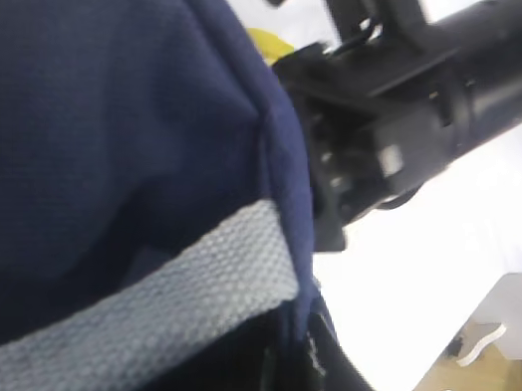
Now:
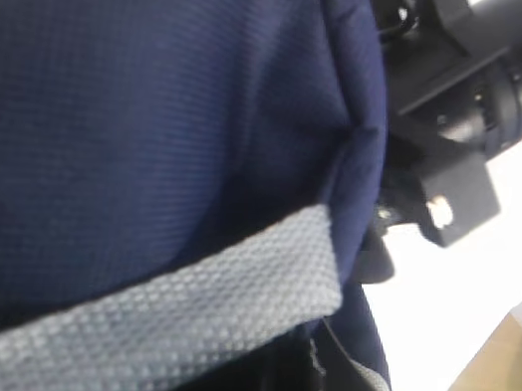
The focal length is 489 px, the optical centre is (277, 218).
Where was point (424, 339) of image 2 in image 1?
[377, 361]
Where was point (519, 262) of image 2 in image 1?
[466, 286]
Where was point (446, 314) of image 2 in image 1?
[397, 337]
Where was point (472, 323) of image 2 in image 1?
[423, 345]
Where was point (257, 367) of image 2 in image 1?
on the gripper
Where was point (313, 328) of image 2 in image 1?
on the gripper
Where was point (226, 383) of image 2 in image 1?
on the gripper
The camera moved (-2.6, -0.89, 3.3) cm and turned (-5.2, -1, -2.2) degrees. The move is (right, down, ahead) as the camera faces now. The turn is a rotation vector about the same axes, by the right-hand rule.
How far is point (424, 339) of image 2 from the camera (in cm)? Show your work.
In image 1: (377, 361)
Lens distortion: small
Corrected for the turn = (377, 361) rotated by (5.2, 1, 2.2) degrees = (379, 318)
Parallax in x = 379 − 424 = -45 px
Pixels from centre = 379 − 277 = 102 px
Depth = (focal length × move right − pixels from centre × move ahead) ÷ parallax = (489 × (-2.6) − 102 × 3.3) ÷ (-45) = (-1271.4 − 336.6) ÷ (-45) = -1608 ÷ (-45) = 35.7 cm
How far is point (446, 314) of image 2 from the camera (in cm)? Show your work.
In image 1: (397, 337)
Lens distortion: small
Corrected for the turn = (397, 337) rotated by (5.2, 1, 2.2) degrees = (400, 296)
Parallax in x = 400 − 446 = -46 px
Pixels from centre = 400 − 277 = 123 px
Depth = (focal length × move right − pixels from centre × move ahead) ÷ parallax = (489 × (-2.6) − 123 × 3.3) ÷ (-46) = (-1271.4 − 405.9) ÷ (-46) = -1677.3 ÷ (-46) = 36.5 cm
